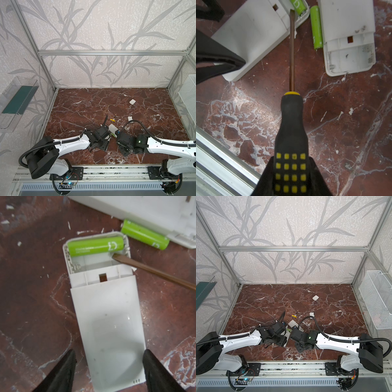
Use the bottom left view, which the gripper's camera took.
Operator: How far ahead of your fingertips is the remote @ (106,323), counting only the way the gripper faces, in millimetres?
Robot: around 8 millimetres
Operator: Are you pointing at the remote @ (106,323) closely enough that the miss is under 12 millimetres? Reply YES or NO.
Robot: NO
